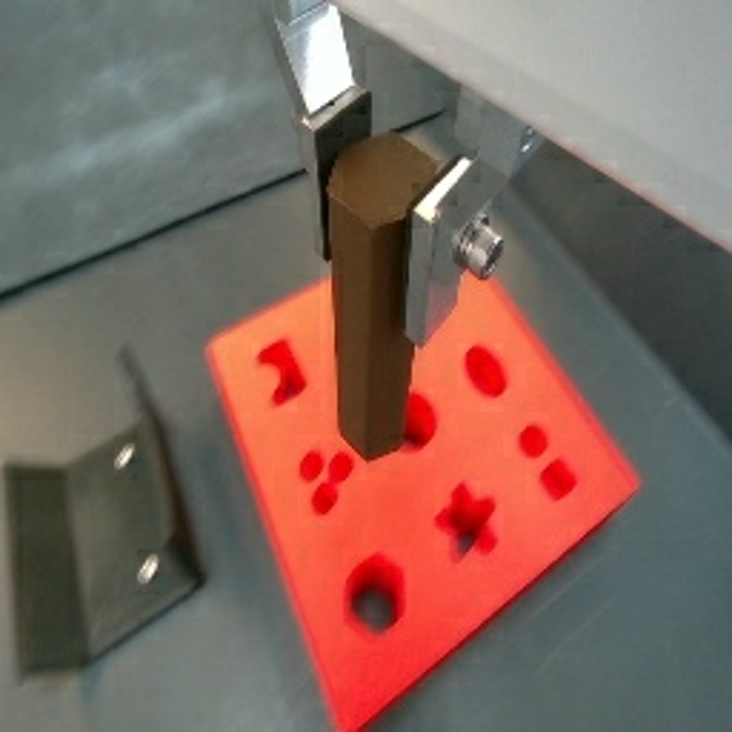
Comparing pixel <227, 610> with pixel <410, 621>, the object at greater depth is pixel <227, 610>.
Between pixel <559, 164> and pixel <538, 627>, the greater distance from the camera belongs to pixel <559, 164>.
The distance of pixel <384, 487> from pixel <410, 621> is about 7 centimeters.
